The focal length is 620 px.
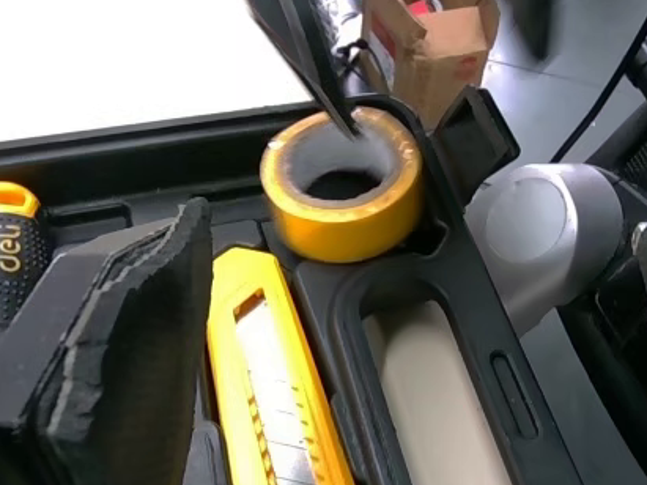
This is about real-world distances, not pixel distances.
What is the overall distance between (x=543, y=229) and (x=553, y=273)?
0.027 metres

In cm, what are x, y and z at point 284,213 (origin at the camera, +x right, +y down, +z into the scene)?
(-1.2, -0.9, 19.6)

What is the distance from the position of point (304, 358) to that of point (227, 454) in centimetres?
3.3

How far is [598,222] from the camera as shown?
353mm

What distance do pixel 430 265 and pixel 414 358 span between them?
0.100 feet

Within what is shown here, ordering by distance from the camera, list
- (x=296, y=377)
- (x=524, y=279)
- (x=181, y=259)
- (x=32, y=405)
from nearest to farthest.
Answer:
(x=32, y=405) < (x=181, y=259) < (x=296, y=377) < (x=524, y=279)

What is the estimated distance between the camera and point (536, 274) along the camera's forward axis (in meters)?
0.356

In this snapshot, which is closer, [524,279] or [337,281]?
[337,281]

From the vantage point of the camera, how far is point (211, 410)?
176 mm

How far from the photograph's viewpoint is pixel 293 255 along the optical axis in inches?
8.16

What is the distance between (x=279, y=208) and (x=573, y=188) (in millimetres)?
234

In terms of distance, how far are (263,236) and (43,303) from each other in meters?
0.146

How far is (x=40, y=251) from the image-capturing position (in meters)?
0.202

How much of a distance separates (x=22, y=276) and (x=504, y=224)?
265 mm

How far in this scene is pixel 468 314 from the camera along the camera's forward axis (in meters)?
0.192

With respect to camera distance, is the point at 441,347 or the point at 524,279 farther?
the point at 524,279

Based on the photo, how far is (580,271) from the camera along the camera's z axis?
355mm

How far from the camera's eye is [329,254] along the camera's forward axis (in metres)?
0.198

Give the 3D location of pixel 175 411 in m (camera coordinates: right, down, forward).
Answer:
(-0.019, 0.022, 0.080)

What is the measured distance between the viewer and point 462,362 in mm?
191

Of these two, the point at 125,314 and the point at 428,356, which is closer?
the point at 125,314

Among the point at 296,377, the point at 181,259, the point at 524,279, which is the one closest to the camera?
the point at 181,259

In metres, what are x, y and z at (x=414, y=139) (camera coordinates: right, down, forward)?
(0.033, -0.037, 0.225)
